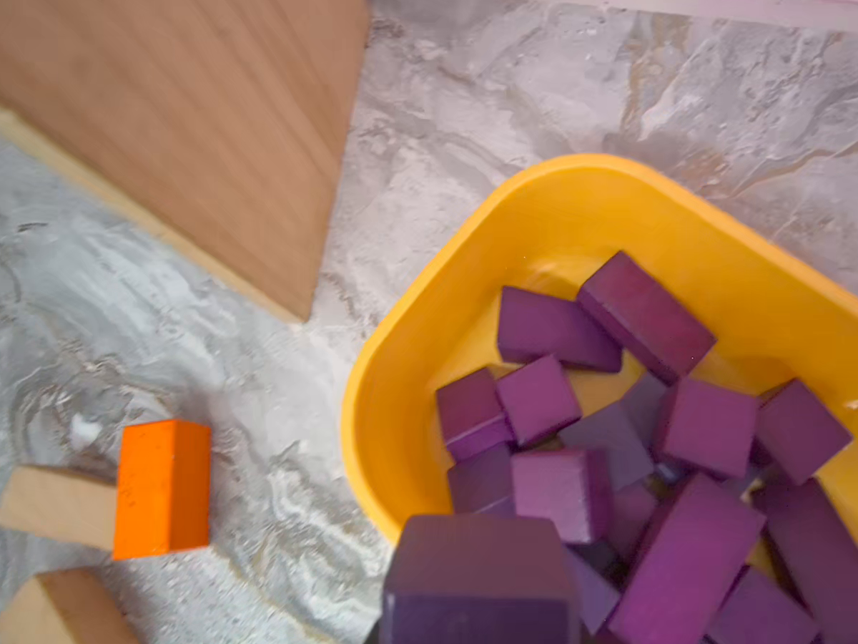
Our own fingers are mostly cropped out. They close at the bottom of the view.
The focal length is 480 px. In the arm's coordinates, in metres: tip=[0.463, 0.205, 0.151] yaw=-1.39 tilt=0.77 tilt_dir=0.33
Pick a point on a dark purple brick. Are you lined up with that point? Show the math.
Dark purple brick: at (476, 615)
Where the gripper would land, going straight down: (472, 643)
Offset right in the picture: about 0.005 m
Offset up in the picture: about 0.008 m
Picture right, in the arm's axes = (cos(yaw), sin(yaw)) = (cos(-1.39), sin(-1.39)) = (0.180, -0.984)
Picture up, in the arm's axes = (-sin(yaw), cos(yaw)) = (0.984, 0.180)
Move = offset right * picture right + offset up * picture up = 0.005 * (0.180, -0.984) + 0.008 * (0.984, 0.180) = (0.009, -0.003) m
Target = tip + move = (0.463, 0.205) + (0.009, -0.003) = (0.472, 0.202) m
Distance to move = sqrt(0.009^2 + (-0.003)^2) = 0.009 m
Lined up (within 0.02 m)? 0.009 < 0.02, so yes
